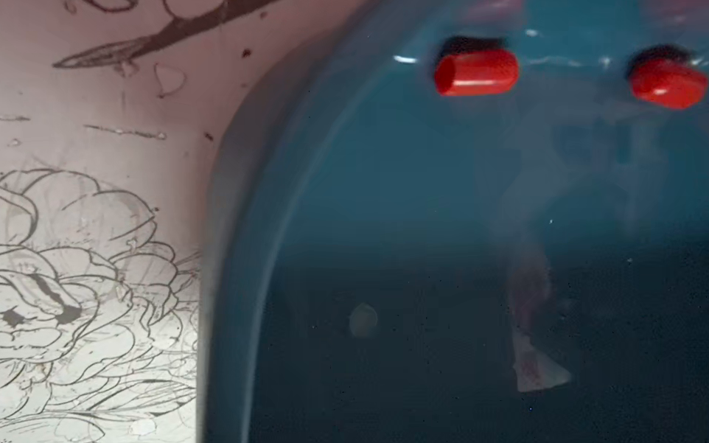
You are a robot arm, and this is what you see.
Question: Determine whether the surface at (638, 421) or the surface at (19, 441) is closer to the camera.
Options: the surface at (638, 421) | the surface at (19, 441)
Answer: the surface at (19, 441)

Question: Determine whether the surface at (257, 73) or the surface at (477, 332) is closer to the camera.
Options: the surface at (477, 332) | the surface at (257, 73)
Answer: the surface at (257, 73)

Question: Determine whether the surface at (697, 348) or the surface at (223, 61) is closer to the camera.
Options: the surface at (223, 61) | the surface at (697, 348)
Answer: the surface at (223, 61)

